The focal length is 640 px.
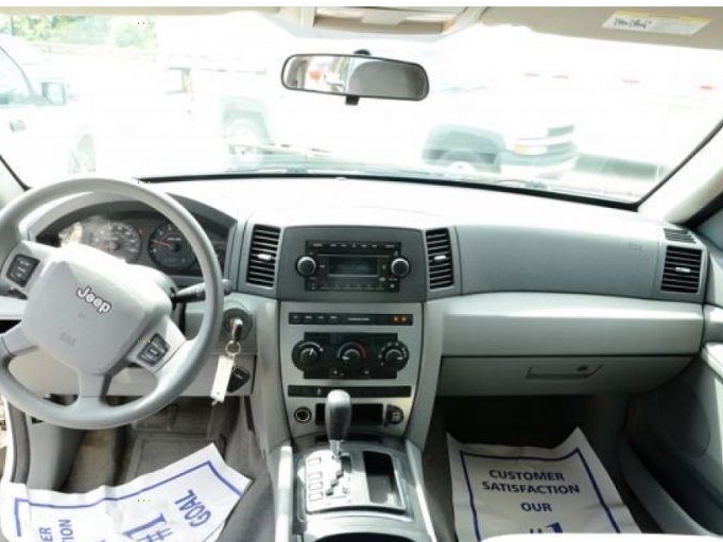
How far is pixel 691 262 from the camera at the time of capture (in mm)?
2468

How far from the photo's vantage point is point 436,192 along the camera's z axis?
2.71 metres

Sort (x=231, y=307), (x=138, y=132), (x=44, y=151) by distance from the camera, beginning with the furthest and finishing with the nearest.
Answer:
(x=138, y=132) → (x=44, y=151) → (x=231, y=307)

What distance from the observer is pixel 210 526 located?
7.71 ft

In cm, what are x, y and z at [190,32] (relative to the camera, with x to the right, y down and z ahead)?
(-96, -134, 359)

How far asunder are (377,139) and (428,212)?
0.90 metres

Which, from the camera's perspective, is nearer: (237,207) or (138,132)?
(237,207)

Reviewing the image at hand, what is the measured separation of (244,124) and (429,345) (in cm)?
180

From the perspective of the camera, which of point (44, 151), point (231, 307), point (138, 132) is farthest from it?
point (138, 132)

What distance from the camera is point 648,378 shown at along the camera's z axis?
260cm

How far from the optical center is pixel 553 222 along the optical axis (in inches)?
97.0

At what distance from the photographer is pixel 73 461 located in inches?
102

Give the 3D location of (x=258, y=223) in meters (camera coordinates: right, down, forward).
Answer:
(-0.36, -0.17, 2.22)

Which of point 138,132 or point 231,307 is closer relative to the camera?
point 231,307

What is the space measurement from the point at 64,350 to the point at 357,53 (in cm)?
126

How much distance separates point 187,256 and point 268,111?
1.58 metres

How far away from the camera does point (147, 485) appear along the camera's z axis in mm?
2514

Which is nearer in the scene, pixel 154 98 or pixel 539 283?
pixel 539 283

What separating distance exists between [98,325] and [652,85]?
370 cm

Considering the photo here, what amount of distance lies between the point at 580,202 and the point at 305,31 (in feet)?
5.45

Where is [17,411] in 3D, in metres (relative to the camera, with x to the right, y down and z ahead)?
(-1.26, 0.51, 2.29)

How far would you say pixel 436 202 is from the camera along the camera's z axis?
101 inches

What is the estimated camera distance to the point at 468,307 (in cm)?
234
